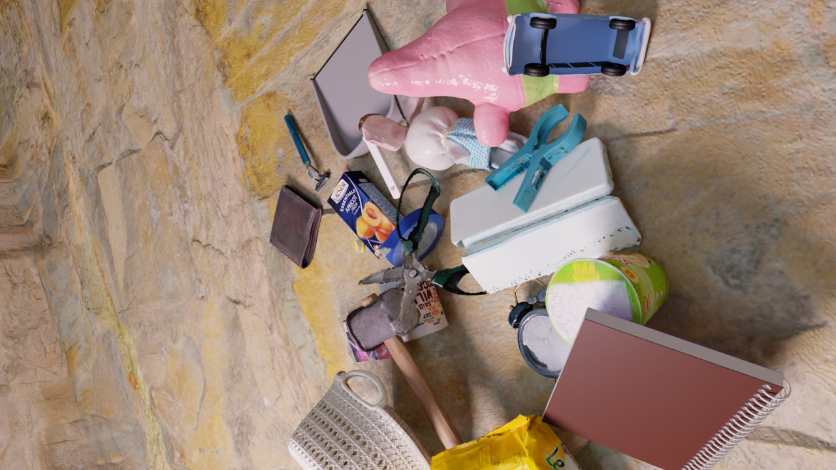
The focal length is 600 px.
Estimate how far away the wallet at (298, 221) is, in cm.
104.3
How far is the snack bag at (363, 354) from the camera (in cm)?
93.8
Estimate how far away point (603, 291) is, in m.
0.561
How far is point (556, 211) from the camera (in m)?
0.643
